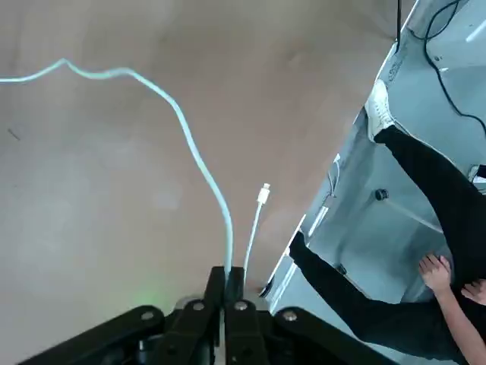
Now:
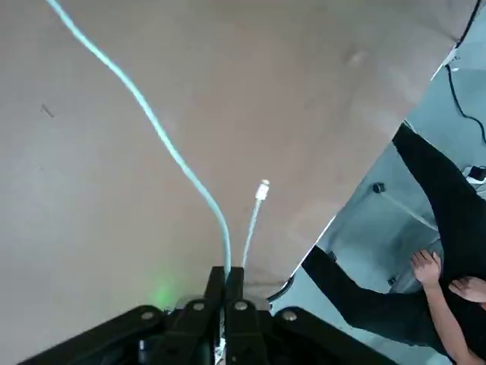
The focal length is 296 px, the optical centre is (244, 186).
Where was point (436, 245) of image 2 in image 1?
[443, 249]
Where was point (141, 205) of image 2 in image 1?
[110, 218]
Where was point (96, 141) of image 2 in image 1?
[62, 161]
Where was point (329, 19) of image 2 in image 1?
[264, 30]
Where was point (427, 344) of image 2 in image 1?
[447, 356]
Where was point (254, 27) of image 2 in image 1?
[193, 45]
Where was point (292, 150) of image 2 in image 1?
[249, 155]
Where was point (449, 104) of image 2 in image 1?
[443, 104]
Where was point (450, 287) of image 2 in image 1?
[463, 291]
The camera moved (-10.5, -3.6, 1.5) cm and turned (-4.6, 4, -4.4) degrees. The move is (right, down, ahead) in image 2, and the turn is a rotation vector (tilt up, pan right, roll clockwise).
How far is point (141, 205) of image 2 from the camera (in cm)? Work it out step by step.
Same point in image 1: (110, 218)
Lens distortion: small
Corrected for the turn = (110, 218) rotated by (4.6, -4, 4.4) degrees = (84, 183)
Shift in x = 84 - 141 = -57 px
Pixels from centre = 84 - 244 = -160 px
Depth = (focal length * move right - pixels from centre * move ahead) / shift = (296 * (-10.5) - (-160) * 1.5) / (-57) = (-3108 - (-240)) / (-57) = -2868 / (-57) = 50.3 cm
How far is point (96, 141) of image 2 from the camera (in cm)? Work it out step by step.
Same point in image 1: (62, 161)
Lens distortion: small
Corrected for the turn = (62, 161) rotated by (4.6, -4, 4.4) degrees = (33, 119)
Shift in x = 33 - 96 = -63 px
Pixels from centre = 33 - 244 = -211 px
Depth = (focal length * move right - pixels from centre * move ahead) / shift = (296 * (-10.5) - (-211) * 1.5) / (-63) = (-3108 - (-316.5)) / (-63) = -2791.5 / (-63) = 44.3 cm
